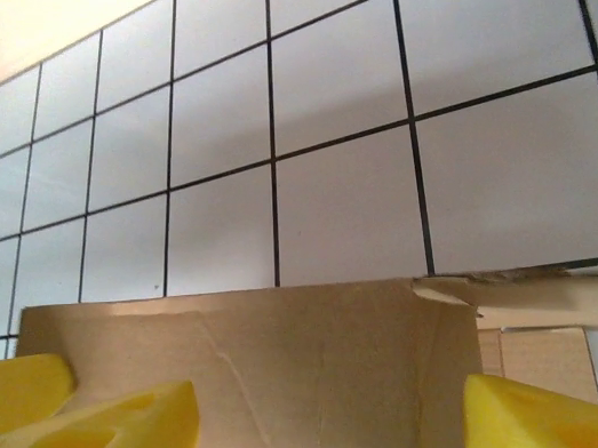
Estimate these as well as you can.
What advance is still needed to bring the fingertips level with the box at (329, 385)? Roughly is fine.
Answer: 1 cm ahead.
